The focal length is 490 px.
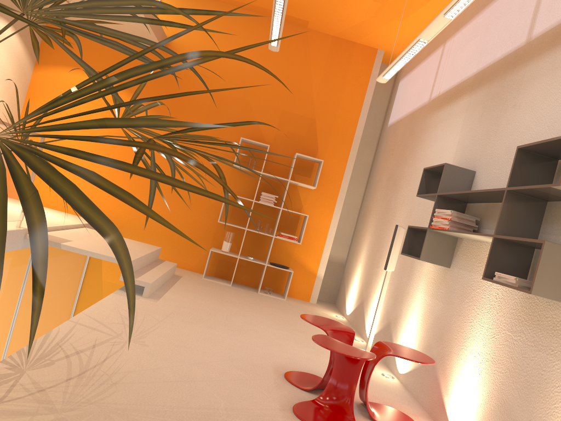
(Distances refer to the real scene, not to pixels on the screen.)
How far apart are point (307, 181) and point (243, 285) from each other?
1773 millimetres

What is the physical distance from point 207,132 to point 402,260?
3471 mm

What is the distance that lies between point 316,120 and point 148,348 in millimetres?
4640

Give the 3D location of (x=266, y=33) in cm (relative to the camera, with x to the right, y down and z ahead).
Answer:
(-20, -256, 704)

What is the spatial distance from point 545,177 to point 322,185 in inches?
174

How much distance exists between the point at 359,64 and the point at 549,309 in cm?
533

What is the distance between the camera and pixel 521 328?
2709 millimetres

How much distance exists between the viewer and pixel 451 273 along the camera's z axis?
3756 millimetres

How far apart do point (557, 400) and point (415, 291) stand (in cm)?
211

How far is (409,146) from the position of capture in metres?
5.80

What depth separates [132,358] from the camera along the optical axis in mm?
3035

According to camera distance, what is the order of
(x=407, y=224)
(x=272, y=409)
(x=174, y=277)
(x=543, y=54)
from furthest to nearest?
1. (x=174, y=277)
2. (x=407, y=224)
3. (x=543, y=54)
4. (x=272, y=409)

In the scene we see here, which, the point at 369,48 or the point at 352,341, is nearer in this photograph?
the point at 352,341

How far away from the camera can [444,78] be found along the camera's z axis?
17.0 ft

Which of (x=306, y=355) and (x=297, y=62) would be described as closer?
(x=306, y=355)

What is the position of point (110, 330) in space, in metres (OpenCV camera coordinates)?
(-1.21, 0.85, 3.45)

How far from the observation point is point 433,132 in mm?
5068

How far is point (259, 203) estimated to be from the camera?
6.70 m

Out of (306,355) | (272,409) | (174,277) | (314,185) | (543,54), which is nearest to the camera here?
(272,409)

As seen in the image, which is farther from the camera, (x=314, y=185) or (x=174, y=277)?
(x=314, y=185)

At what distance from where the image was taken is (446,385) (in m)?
3.37

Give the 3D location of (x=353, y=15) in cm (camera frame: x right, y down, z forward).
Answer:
(94, -252, 626)

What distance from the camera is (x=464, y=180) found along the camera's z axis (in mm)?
3814
